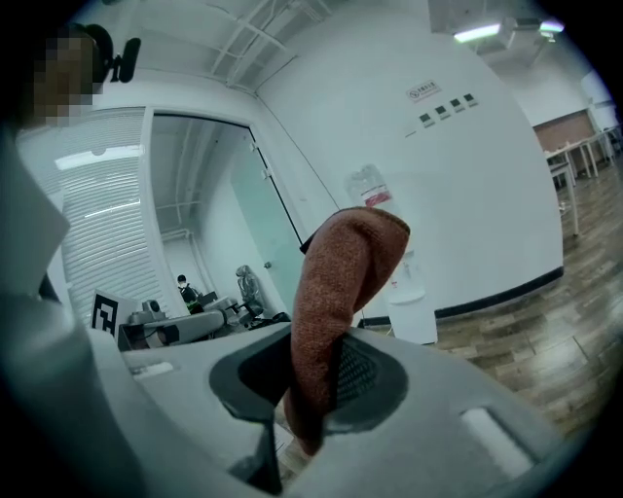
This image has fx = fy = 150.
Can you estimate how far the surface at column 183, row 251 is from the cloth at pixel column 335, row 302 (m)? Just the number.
4.79

